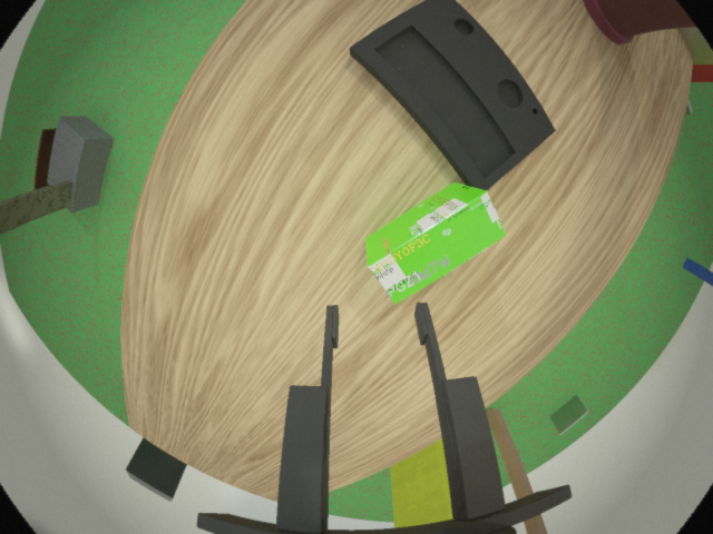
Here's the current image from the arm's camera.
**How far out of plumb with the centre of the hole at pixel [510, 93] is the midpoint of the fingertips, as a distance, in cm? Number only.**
18.1

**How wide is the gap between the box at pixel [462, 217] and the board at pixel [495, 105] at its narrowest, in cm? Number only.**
0.7

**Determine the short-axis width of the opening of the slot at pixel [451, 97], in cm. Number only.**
4.0

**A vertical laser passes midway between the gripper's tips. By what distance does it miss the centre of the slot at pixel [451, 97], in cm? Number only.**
13.9

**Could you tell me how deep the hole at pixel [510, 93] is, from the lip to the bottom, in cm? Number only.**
0.6

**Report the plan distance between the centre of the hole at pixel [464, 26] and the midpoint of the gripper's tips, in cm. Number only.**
21.0

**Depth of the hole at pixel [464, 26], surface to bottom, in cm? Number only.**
0.7

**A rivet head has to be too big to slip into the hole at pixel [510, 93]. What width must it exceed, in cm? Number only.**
2.6

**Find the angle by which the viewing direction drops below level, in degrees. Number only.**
67

